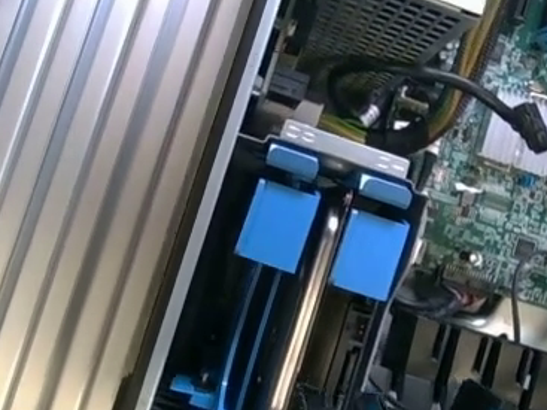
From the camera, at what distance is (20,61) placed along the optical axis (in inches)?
13.52

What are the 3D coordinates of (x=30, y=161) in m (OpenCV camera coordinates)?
(-0.140, -0.025, 0.343)

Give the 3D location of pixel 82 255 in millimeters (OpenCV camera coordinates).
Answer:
(-110, 29, 344)

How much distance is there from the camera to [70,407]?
1.122ft

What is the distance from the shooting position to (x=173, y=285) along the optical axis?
0.175 meters

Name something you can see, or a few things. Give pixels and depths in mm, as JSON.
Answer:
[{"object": "ribbed metal counter", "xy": [88, 203], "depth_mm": 345}, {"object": "disk", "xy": [368, 254], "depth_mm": 195}]

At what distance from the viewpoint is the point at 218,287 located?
0.228 m

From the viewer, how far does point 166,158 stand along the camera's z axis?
0.348 meters

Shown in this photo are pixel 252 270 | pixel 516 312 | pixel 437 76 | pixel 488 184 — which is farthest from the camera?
pixel 488 184

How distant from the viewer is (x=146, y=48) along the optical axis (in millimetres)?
348

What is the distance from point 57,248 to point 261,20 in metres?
0.221

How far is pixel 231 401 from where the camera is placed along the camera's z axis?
0.216 m

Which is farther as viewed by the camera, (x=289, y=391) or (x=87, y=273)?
(x=87, y=273)

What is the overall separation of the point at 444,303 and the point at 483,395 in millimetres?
90

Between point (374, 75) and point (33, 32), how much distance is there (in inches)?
7.99

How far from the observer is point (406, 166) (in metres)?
0.195

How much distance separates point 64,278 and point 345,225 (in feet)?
0.684

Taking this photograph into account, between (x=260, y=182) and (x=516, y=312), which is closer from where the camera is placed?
(x=260, y=182)
